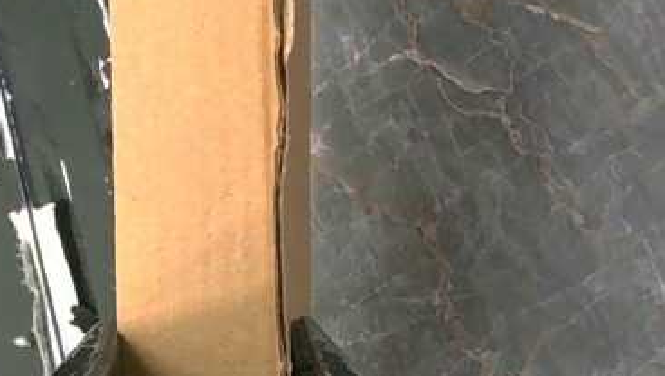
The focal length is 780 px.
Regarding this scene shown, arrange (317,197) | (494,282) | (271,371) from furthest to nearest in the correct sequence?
(317,197) > (494,282) > (271,371)

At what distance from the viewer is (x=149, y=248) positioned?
0.443 ft

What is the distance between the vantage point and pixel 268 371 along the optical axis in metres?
0.128

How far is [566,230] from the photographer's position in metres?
0.283

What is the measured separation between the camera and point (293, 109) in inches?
5.64

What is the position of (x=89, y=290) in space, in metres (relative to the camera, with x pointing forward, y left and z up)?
(0.322, 0.104, -0.044)

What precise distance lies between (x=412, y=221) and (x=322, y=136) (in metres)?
0.049

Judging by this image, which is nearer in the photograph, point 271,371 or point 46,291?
point 271,371

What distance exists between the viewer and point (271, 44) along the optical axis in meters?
0.139

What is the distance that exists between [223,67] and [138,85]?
0.016m

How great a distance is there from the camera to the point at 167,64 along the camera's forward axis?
0.462 ft

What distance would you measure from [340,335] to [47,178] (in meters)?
0.149

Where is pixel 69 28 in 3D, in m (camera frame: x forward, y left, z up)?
(0.347, 0.120, 0.073)

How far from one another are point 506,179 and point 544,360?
6.4cm

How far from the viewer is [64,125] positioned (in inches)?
13.35

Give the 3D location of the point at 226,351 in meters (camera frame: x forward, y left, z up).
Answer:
(0.130, 0.018, -0.028)

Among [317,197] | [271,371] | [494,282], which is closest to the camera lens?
[271,371]

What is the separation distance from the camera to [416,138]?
30.1cm

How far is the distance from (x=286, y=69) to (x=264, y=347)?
0.048 meters

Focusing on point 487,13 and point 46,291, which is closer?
point 487,13

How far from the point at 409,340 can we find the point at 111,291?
12.8 cm

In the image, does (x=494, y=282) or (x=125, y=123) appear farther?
(x=494, y=282)

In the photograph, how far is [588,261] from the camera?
27.9cm
